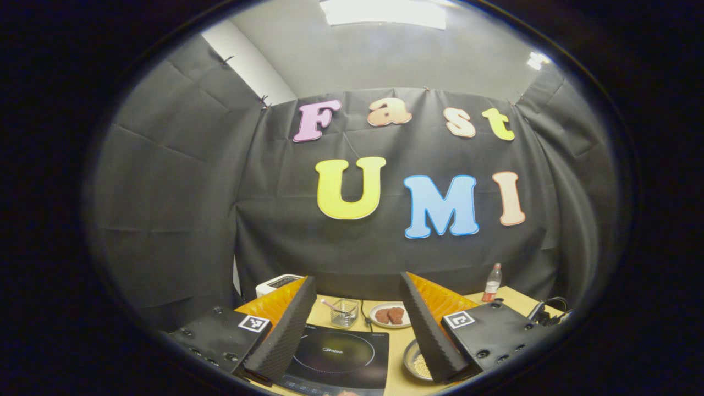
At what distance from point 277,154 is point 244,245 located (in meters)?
0.67

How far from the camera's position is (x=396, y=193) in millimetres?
806

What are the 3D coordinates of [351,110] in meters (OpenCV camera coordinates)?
(-0.002, -0.690, 1.039)

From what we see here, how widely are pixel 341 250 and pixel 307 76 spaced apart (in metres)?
3.06

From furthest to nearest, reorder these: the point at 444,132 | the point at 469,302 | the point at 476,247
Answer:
the point at 444,132
the point at 476,247
the point at 469,302

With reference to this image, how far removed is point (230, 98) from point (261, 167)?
0.73 meters

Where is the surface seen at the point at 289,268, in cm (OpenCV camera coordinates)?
(-32.9, 40.5, 82.4)

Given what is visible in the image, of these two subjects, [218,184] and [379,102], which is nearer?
[218,184]

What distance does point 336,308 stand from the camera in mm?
513

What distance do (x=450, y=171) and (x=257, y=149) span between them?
1190 mm

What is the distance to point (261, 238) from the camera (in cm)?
86.2

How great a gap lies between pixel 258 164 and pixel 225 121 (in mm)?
450

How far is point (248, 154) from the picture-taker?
3.374ft

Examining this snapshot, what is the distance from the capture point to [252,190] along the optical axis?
0.93 metres

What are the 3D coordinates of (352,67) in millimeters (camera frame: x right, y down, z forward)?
(5, -2335, 1981)

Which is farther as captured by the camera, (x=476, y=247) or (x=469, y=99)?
(x=469, y=99)

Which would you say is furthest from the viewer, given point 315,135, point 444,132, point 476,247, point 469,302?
point 315,135

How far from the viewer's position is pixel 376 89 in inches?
42.79

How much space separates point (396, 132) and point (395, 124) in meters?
0.07

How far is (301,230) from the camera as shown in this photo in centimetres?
83.5

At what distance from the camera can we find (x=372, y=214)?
799mm

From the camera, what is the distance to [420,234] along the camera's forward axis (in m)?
0.74

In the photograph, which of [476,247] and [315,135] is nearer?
[476,247]
